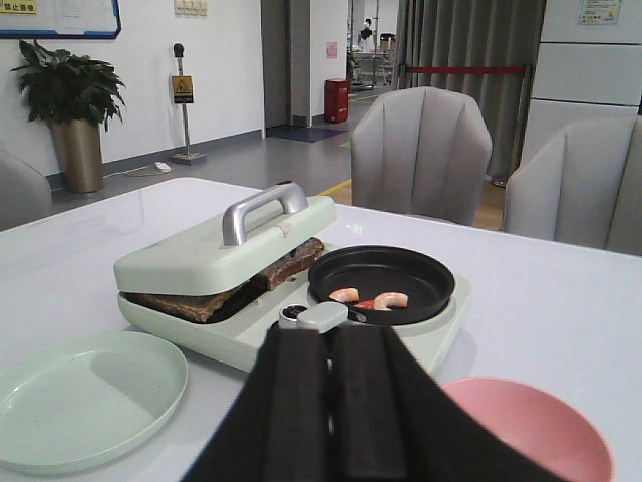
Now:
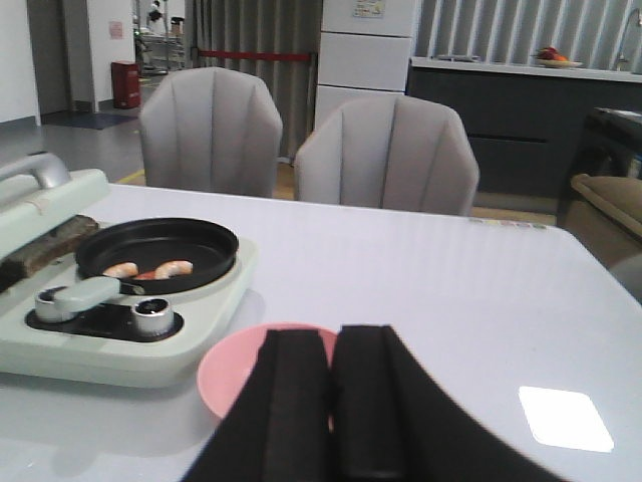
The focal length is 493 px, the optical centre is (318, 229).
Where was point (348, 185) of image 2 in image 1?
[566, 216]
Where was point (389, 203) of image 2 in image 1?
[617, 240]
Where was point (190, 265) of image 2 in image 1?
[406, 298]
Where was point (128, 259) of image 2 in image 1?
[351, 284]
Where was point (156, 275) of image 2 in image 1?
[375, 304]
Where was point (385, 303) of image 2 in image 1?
[618, 368]
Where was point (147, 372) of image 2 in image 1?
hidden
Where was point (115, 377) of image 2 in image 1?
hidden
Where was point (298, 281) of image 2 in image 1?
[512, 326]
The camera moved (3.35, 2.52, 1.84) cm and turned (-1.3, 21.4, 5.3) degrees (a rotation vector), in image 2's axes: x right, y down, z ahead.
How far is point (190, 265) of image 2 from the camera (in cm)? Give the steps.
Same point in image 1: (406, 298)
Lens distortion: small
Without the rotation = (406, 298) rotated by (1.3, -21.4, -5.3) degrees = (225, 287)
Shift in x = 225 − 190 = 35 px
Pixels from centre = 225 − 318 = -93 px
Depth = (focal length × move right − pixels from centre × move ahead) ÷ shift = (493 × 3.35 − (-93) × 1.84) ÷ 35 = (1651.55 − (-171.12)) ÷ 35 = 1822.67 ÷ 35 = 52.1 cm
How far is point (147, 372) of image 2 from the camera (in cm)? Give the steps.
Same point in image 1: hidden, so can't triangulate
Depth by eye ≈ 38.8 cm
